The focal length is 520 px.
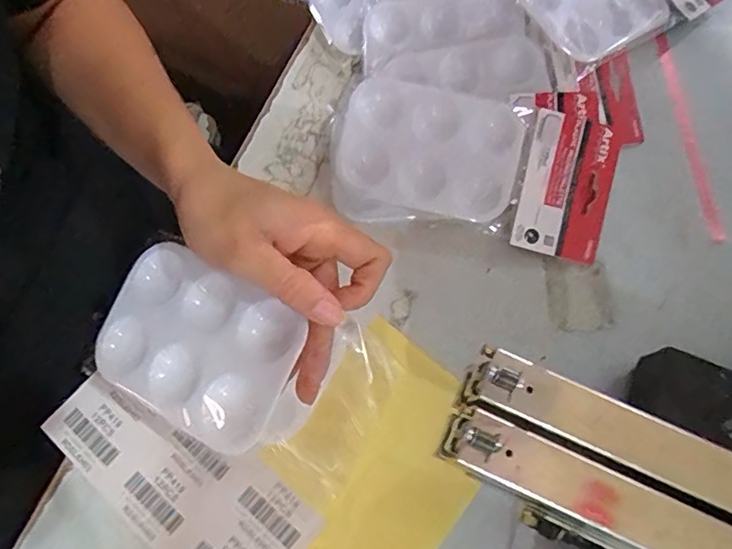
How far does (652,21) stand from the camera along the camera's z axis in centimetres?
39.2

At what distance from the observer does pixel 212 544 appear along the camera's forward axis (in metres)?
0.314

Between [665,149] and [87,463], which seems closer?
[87,463]

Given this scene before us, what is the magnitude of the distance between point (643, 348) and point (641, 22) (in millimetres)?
244

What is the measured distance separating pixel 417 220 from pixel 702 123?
24.0cm

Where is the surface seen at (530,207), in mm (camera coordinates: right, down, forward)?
(116, -47, 367)

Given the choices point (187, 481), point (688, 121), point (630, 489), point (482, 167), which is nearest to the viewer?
point (630, 489)

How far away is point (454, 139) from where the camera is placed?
371mm

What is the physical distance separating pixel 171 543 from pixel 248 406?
0.126 m

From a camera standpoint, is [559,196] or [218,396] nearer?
[218,396]

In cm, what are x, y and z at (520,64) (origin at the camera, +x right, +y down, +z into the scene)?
(11.7, -15.9, 39.3)

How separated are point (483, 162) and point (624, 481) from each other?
22.3 cm

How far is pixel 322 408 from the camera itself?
324mm

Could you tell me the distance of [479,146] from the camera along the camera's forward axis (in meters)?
0.370

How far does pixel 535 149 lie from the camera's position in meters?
0.370

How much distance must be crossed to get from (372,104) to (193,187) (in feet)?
0.530

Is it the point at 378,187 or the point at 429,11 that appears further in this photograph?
the point at 429,11

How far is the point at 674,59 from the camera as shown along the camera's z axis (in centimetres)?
42.6

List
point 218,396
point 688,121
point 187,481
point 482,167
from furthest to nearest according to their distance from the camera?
point 688,121
point 482,167
point 187,481
point 218,396

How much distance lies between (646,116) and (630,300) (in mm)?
153

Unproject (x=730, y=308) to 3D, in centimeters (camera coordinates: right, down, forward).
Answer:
(24.8, 2.3, 35.2)

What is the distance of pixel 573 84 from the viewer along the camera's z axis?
38.0 cm

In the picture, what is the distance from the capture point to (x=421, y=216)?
0.371m
